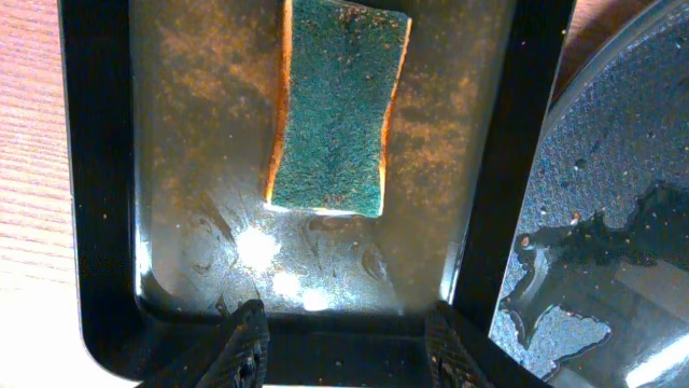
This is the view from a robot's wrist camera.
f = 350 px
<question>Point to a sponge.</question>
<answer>339,108</answer>
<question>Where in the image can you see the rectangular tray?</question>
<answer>102,216</answer>
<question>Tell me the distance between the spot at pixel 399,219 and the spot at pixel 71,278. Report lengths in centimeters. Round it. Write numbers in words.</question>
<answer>Eighteen centimetres</answer>
